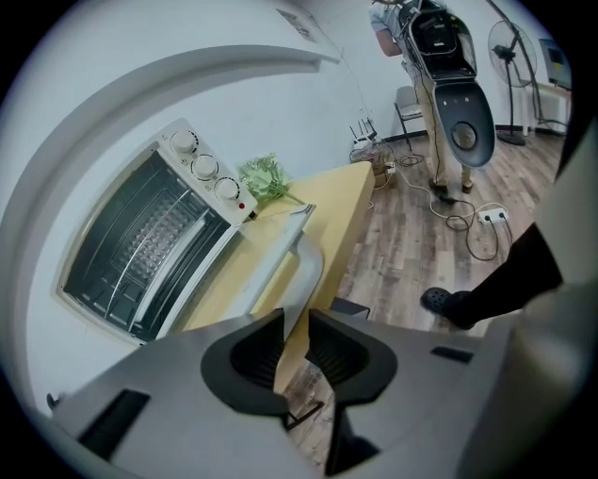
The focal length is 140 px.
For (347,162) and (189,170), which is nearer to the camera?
(189,170)

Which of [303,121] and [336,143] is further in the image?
[336,143]

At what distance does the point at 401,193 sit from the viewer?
3.681 ft

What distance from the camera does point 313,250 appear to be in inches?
5.40

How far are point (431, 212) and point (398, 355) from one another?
128.4 centimetres

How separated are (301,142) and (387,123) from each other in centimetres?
203.3

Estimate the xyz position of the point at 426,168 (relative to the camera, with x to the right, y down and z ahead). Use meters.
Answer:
(1.396, -0.784, 1.150)

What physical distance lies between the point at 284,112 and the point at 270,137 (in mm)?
287

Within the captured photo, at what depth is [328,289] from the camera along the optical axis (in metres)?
0.13

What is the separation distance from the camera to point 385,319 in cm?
62.6

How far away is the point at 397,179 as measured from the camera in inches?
49.83

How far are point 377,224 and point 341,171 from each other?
3.227 feet

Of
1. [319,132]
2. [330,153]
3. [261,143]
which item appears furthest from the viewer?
[330,153]

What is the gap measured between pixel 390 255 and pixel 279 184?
0.88 metres

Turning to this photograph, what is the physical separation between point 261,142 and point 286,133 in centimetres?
24.5

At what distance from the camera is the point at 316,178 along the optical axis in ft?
0.96

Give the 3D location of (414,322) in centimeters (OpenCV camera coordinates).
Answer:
(58.0, 41.5, 53.5)

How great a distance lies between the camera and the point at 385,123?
174.1 centimetres

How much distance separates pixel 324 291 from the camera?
0.428 feet

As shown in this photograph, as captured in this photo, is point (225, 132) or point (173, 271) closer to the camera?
point (173, 271)

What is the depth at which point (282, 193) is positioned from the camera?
0.31 meters

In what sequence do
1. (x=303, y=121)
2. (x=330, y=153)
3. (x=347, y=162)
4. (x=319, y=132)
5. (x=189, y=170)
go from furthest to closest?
(x=347, y=162) > (x=330, y=153) > (x=319, y=132) > (x=303, y=121) > (x=189, y=170)

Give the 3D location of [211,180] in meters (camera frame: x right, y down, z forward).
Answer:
(-0.169, -0.114, 0.238)
